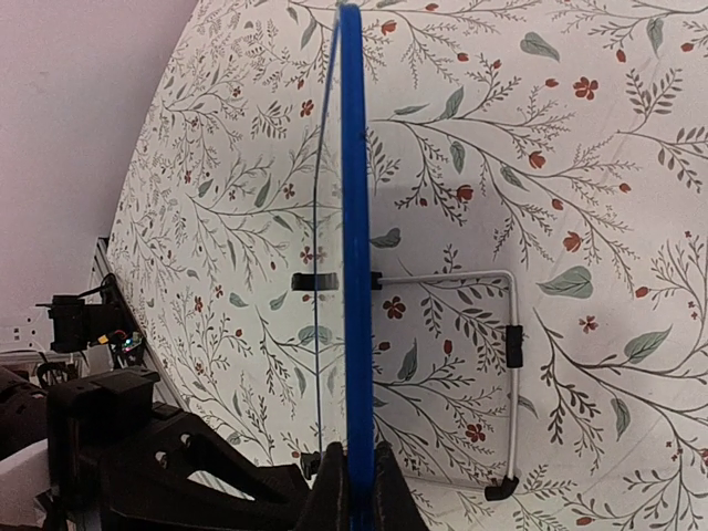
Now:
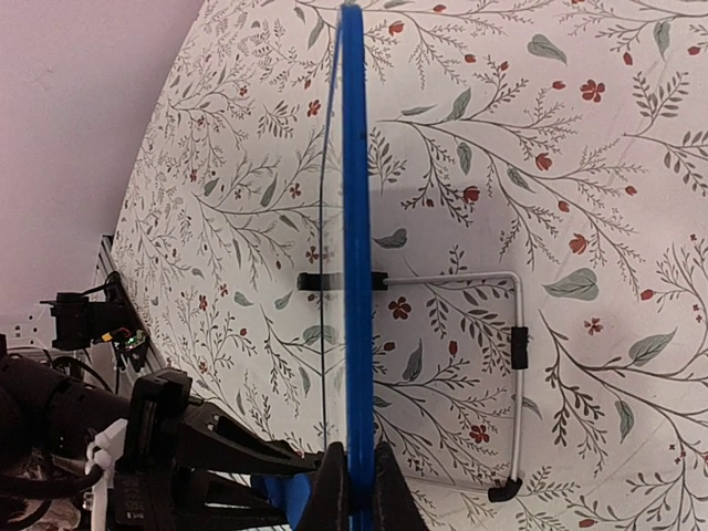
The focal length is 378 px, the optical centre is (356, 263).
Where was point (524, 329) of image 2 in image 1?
[519, 327]
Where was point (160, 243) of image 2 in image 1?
[156, 245]
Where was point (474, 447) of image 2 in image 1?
[470, 446]
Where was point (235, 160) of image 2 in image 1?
[229, 161]
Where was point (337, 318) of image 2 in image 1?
[332, 317]
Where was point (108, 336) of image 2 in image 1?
[105, 339]
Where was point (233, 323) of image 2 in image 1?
[229, 324]
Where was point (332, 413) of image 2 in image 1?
[327, 413]
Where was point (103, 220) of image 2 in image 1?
[98, 222]
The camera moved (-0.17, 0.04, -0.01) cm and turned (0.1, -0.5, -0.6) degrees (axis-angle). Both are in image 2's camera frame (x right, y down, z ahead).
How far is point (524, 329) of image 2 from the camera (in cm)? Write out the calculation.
Match in image 1: (519, 327)
Lens distortion: too large to triangulate
Depth: about 21.3 cm
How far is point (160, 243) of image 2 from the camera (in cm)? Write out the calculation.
Match in image 1: (156, 245)
Lens distortion: too large to triangulate
Depth: about 48.9 cm
